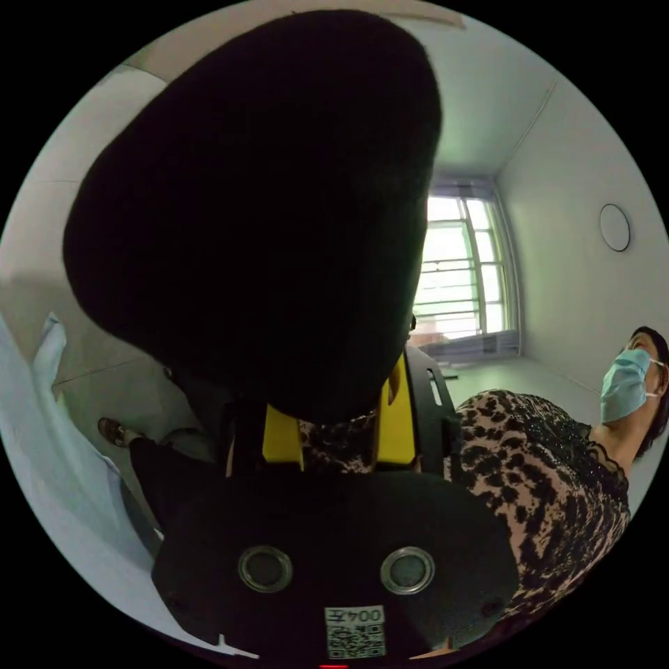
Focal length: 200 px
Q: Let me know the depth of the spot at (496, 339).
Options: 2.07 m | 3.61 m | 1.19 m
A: 2.07 m
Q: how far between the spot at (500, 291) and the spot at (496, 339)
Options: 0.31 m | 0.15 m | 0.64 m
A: 0.64 m
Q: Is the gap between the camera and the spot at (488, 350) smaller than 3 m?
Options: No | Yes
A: Yes
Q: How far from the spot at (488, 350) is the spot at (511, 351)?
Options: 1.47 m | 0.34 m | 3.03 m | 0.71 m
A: 0.34 m
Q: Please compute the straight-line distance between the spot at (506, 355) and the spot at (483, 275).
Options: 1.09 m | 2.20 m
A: 1.09 m
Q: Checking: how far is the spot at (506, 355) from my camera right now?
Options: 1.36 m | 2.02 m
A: 2.02 m
